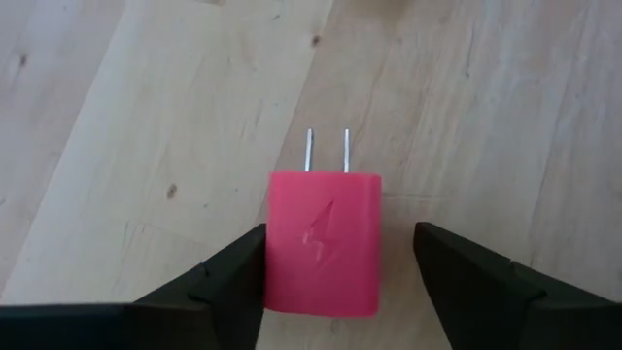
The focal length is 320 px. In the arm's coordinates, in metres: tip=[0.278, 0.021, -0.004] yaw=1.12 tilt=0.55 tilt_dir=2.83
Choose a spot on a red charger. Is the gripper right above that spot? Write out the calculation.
Red charger: at (323, 238)
Spot straight below the gripper: (342, 233)
Error right in the image ≈ -0.005 m
Error up in the image ≈ -0.003 m
Image right, in the arm's axes = (cos(yaw), sin(yaw)) = (cos(1.12), sin(1.12)) = (0.436, 0.900)
Image up, in the arm's axes = (-sin(yaw), cos(yaw)) = (-0.900, 0.436)
Move = error right × image right + error up × image up = -0.005 × (0.436, 0.900) + (-0.003) × (-0.900, 0.436) = (0.001, -0.006) m
Goal = tip + move = (0.278, 0.021) + (0.001, -0.006) = (0.279, 0.015) m
Length of the move = √(0.001² + (-0.006)²) = 0.006 m
Lined up (within 0.02 m)? 0.006 < 0.02, so yes
